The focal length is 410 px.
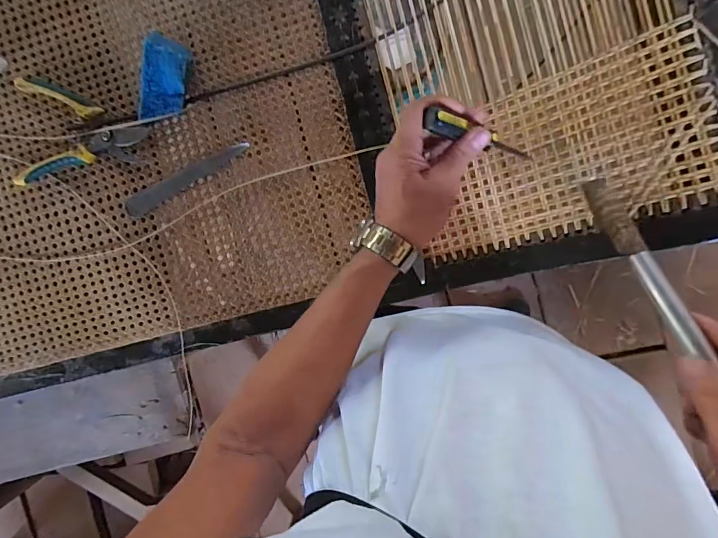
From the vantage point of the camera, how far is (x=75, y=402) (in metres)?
0.635

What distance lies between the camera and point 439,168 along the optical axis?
1.220 ft

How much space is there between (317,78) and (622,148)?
0.353 metres

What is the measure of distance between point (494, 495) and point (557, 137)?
1.249 feet

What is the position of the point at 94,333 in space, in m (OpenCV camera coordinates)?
(-0.359, 0.087, 0.528)

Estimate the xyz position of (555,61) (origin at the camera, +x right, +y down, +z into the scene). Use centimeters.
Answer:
(20.5, -22.0, 45.9)

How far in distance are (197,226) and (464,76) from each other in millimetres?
378

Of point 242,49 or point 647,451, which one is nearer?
point 647,451

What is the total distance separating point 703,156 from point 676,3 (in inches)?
5.57

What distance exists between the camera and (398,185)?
362 mm

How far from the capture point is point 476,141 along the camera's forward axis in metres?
0.377

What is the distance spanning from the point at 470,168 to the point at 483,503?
15.00 inches

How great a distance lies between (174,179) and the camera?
0.527 meters

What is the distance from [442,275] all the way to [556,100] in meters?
0.229

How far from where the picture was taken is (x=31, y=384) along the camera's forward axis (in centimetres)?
53.2

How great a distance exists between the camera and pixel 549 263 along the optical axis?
0.497m

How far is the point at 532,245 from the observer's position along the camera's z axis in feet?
1.657

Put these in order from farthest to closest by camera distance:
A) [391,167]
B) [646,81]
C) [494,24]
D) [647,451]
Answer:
1. [494,24]
2. [646,81]
3. [391,167]
4. [647,451]

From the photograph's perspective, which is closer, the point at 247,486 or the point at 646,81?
the point at 247,486

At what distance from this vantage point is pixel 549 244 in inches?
19.49

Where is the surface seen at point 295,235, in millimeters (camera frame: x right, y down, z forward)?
(-84, -44, 535)

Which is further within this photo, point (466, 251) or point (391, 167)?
point (466, 251)

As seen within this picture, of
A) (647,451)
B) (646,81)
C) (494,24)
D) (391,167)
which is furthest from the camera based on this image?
(494,24)
